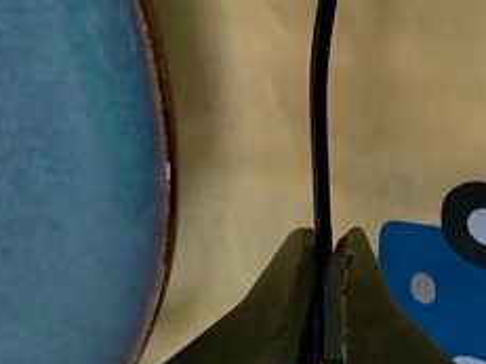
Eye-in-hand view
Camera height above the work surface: 13.9 centimeters
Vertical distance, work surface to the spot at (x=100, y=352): 2.4 centimeters
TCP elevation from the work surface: 1.7 centimeters
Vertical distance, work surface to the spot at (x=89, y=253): 2.0 centimeters
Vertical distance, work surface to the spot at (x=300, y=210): 0.0 centimeters
